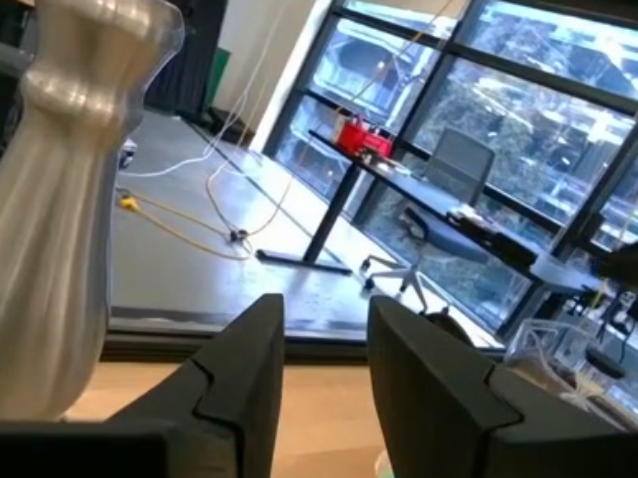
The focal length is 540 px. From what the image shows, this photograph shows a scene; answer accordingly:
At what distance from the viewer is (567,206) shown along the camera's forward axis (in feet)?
11.541

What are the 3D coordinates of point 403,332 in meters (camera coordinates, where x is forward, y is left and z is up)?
(0.088, -0.013, -0.015)

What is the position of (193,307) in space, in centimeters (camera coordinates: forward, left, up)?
(225.8, 54.0, -29.3)

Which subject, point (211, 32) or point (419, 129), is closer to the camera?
point (419, 129)

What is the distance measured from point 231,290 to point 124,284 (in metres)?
0.569

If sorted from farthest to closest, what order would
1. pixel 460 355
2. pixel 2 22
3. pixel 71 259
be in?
pixel 2 22
pixel 71 259
pixel 460 355

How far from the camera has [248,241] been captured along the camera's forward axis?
3216mm

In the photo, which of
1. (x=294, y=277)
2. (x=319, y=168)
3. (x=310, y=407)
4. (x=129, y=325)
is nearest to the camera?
(x=129, y=325)

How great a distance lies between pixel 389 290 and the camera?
356.9cm

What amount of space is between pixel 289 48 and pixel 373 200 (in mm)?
1902

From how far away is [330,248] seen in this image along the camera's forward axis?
3.813m

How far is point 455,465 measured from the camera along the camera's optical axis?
6.8 cm

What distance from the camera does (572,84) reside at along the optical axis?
3555 mm

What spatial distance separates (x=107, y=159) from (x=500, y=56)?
4205mm

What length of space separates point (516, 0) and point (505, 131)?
92.3 cm

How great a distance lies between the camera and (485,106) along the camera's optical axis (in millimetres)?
3955

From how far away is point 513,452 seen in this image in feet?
0.181

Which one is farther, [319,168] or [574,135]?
[319,168]

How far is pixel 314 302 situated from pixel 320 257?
2.250 ft

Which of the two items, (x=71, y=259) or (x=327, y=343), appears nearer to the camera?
(x=71, y=259)

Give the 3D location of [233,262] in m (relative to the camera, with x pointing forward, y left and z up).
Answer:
(2.865, 0.468, -0.129)

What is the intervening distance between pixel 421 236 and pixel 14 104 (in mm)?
2417

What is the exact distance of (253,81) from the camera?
541.2 cm
